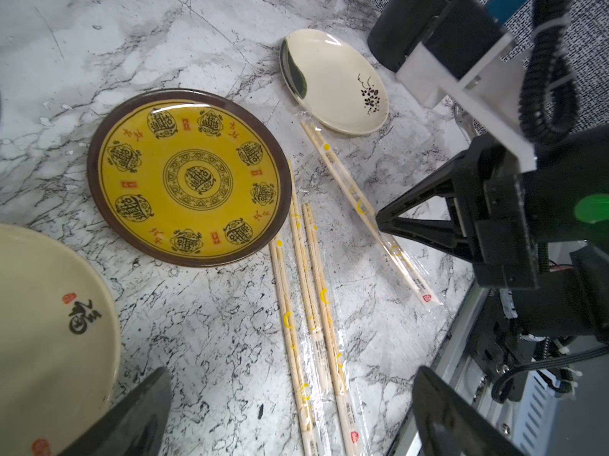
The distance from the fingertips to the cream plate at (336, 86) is 0.32 m.
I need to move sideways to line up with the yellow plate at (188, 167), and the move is 0.08 m left.
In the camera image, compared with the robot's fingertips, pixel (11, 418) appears lower.
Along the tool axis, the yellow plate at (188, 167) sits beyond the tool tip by 0.15 m.
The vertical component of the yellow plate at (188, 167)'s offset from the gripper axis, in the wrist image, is 0.04 m up.
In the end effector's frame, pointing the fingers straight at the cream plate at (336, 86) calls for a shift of 0.06 m right and 0.10 m up.
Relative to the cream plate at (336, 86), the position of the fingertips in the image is lower.
